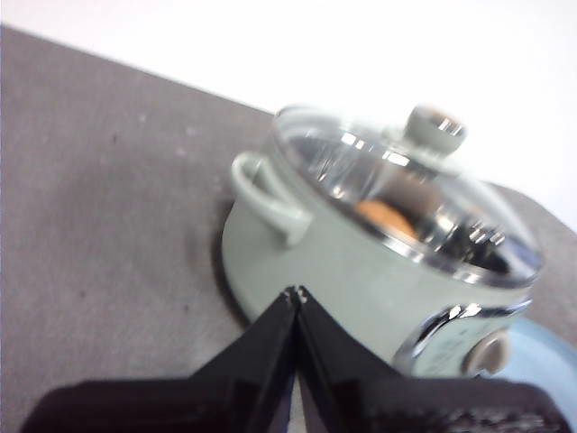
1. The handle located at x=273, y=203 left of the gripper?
yes
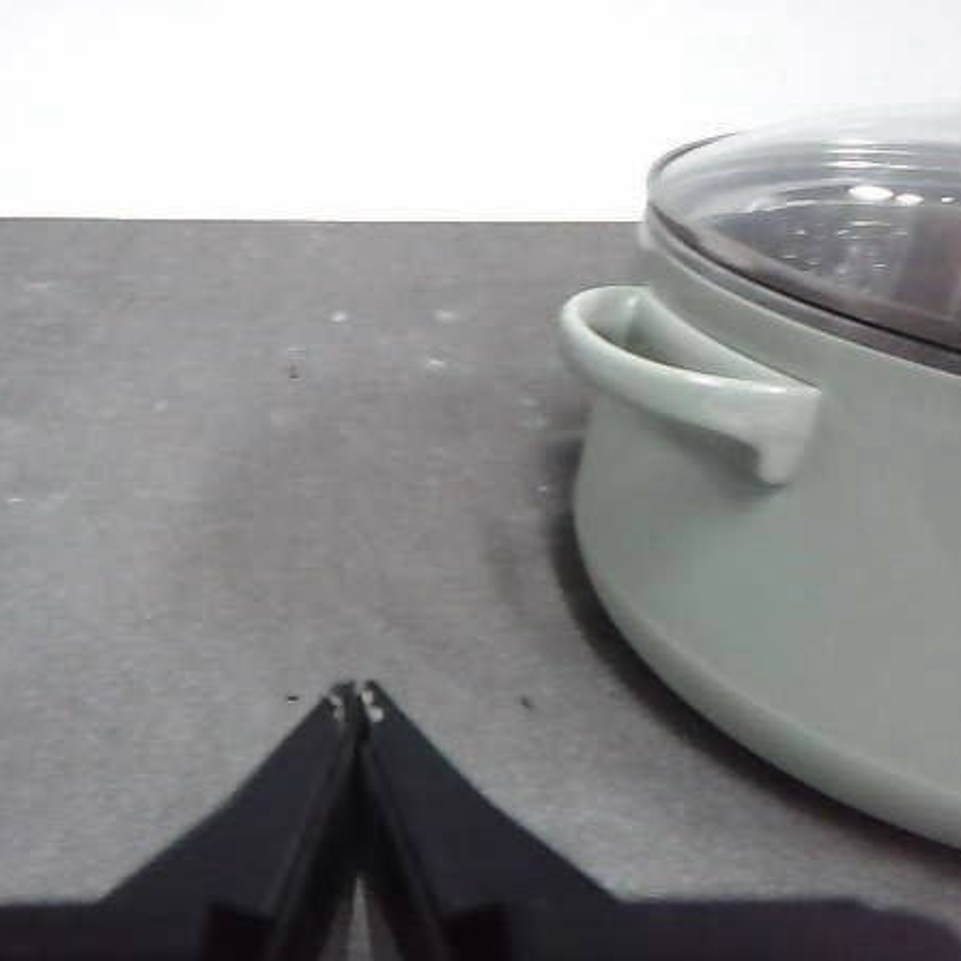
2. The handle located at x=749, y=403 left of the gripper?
no
